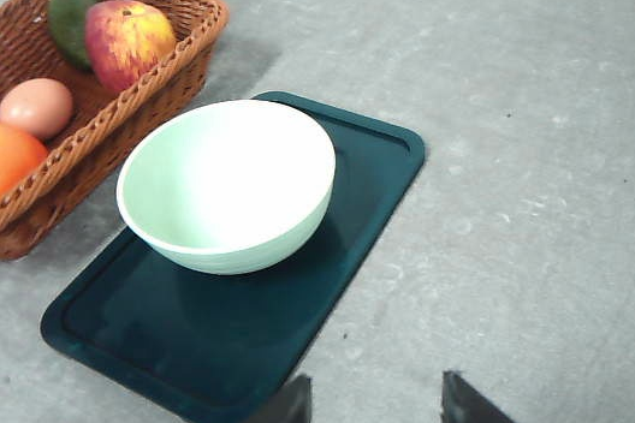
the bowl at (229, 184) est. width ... 130 millimeters
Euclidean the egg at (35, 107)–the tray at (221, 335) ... 241 millimeters
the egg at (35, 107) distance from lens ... 413 millimeters
